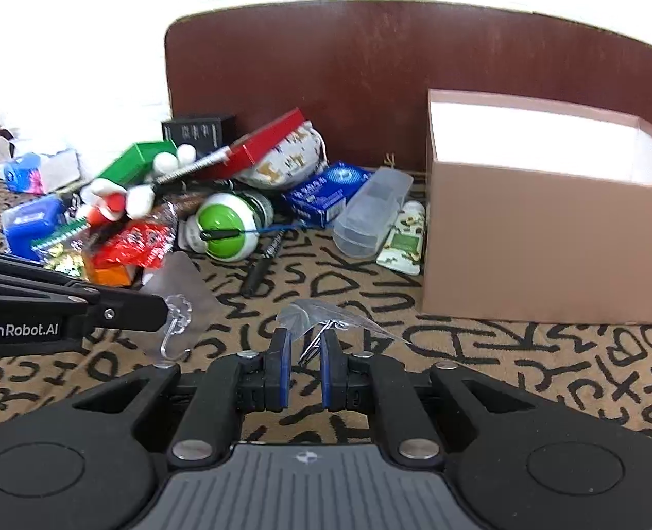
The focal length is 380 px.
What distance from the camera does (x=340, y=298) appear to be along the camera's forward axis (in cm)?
29.3

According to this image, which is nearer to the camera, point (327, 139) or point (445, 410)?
point (445, 410)

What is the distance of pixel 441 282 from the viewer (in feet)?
0.849

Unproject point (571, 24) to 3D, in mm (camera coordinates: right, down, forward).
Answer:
(310, -290, 334)

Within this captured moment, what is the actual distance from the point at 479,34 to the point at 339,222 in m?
0.298

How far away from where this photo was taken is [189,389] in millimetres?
84

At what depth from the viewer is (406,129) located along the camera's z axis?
0.461 m

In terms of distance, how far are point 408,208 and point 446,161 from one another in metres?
0.175

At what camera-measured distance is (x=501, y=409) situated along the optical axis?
7.5 centimetres

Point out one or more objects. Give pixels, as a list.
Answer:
- small metal hook (179, 312)
- wire hook (331, 324)

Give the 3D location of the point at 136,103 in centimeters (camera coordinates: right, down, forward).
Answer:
(-30.7, -26.0, 53.2)

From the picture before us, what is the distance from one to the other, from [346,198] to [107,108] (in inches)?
18.10

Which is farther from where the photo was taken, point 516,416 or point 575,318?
point 575,318

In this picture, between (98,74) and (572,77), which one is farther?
(98,74)

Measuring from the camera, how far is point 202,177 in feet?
1.059

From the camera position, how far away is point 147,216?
11.26 inches

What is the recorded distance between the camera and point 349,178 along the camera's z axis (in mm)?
436

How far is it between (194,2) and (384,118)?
32.4 centimetres
